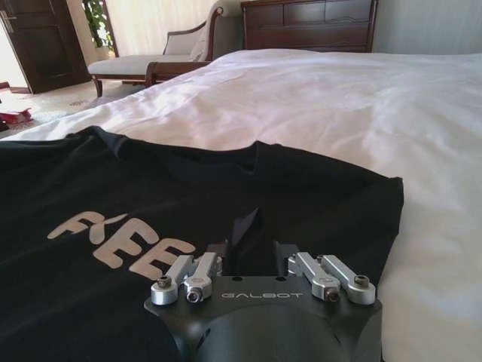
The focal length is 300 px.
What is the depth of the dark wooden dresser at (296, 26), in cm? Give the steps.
True size ≈ 110.8 cm
Edges: (245, 26), (373, 26)
Size in pixels = 373 − 245 = 128 px
Distance = focal length × true size ÷ size in pixels = 300 × 110.8 ÷ 128 = 259.7 cm
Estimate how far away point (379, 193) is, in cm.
28.3
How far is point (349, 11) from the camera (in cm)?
234.4
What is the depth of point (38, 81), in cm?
402.6
